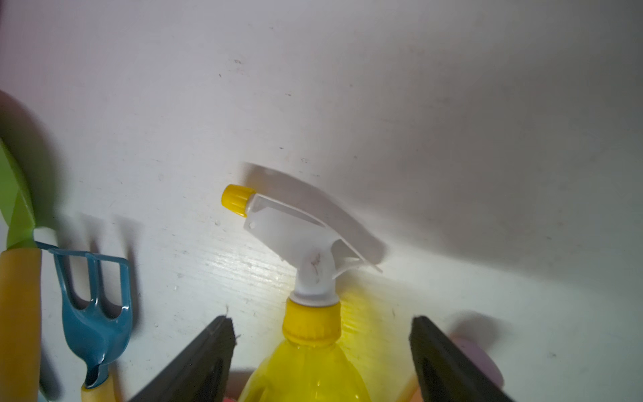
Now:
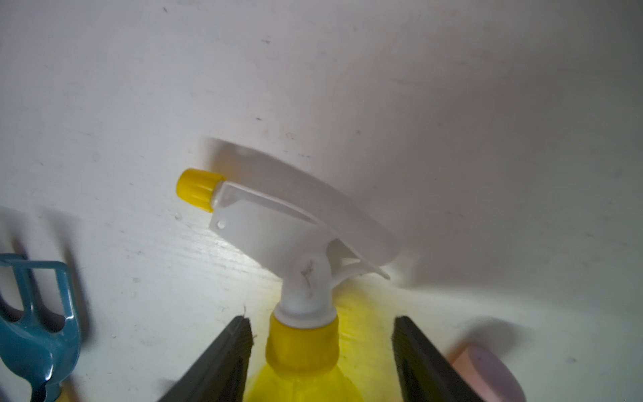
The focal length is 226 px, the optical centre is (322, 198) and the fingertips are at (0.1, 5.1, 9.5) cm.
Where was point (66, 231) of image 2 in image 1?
[131, 234]
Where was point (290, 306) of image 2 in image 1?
[302, 289]
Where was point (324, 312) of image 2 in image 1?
[329, 295]
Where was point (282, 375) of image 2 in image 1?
[295, 344]
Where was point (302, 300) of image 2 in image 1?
[311, 284]
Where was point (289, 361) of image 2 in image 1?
[300, 331]
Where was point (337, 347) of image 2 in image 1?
[338, 326]
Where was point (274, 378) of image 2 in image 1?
[289, 347]
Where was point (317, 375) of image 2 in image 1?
[323, 343]
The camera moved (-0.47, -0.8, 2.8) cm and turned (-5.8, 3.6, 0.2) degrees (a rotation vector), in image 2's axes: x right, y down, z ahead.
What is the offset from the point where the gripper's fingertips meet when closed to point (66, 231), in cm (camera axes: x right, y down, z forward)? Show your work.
Match in image 1: (131, 234)
Lens distortion: small
Corrected for the turn = (131, 234) rotated by (5.8, -3.6, -0.2) degrees = (108, 213)
Parallax in x = 108 - 66 = 42 px
Pixels from centre = 108 - 322 = -214 px
Depth = (focal length * move right - pixels from centre * move ahead) / parallax = (226 * (-0.47) - (-214) * 2.8) / 42 = (-106.22 - (-599.2)) / 42 = 492.98 / 42 = 11.7 cm
Right of the camera = (x - centre x) * depth / focal length = (66 - 322) * 11.7 / 226 = -13.3 cm
Down from the camera = (y - centre y) * depth / focal length = (231 - 198) * 11.7 / 226 = 1.7 cm
Offset = (right, down, depth) - fingertips = (-13.3, 1.7, 11.7) - (0.1, 5.1, 9.5) = (-13.4, -3.4, 2.2) cm
Between the fingers? no
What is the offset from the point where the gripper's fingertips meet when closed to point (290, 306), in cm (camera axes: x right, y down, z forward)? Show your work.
Match in image 1: (302, 289)
Lens distortion: small
Corrected for the turn = (302, 289) rotated by (5.8, -3.6, -0.2) degrees = (289, 264)
Parallax in y = 264 - 306 = -42 px
Pixels from centre = 264 - 198 = 66 px
Depth = (focal length * move down - pixels from centre * move ahead) / parallax = (226 * (-0.8) - 66 * 2.8) / (-42) = (-180.8 - 184.8) / (-42) = -365.6 / (-42) = 8.7 cm
Right of the camera: about -1.2 cm
Down from the camera: about 3.9 cm
Offset = (right, down, depth) - fingertips = (-1.2, 3.9, 8.7) - (0.1, 5.1, 9.5) = (-1.3, -1.2, -0.8) cm
Between the fingers? maybe
